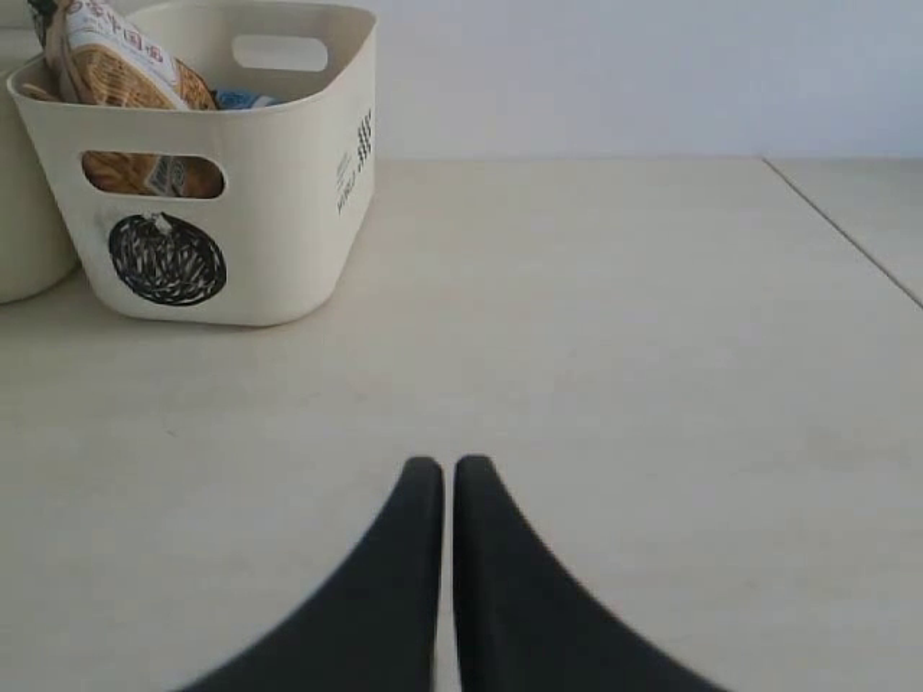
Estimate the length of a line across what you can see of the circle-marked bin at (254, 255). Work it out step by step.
Physical span ≈ 22.3 cm
Edges: (40, 160), (372, 163)
Span in the image = √((372 - 40)² + (163 - 160)²) = 332 px
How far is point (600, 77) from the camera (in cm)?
64.0
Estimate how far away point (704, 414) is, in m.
0.392
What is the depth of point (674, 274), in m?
0.515
